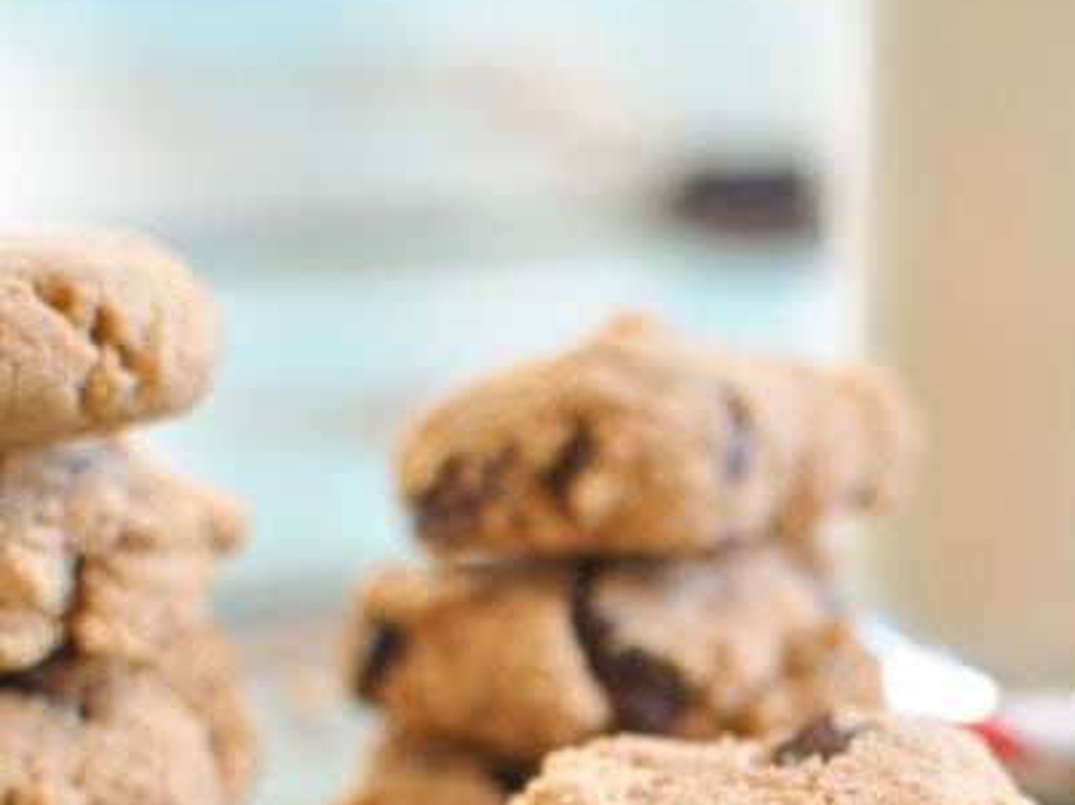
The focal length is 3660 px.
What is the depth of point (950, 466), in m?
0.545
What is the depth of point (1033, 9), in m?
0.509
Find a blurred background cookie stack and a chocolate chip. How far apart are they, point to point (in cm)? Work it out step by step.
Blurred background cookie stack: pixel (600, 584), depth ≈ 44.6 cm
Chocolate chip: pixel (627, 669), depth ≈ 44.0 cm
Gap across the image ≈ 1.1 cm
Depth gap = 44.6 − 44.0 = 0.6 cm
Total distance = √(gap across the image² + depth gap²) = √(1.1² + 0.6²) = 1.3 cm
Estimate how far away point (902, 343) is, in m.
0.547
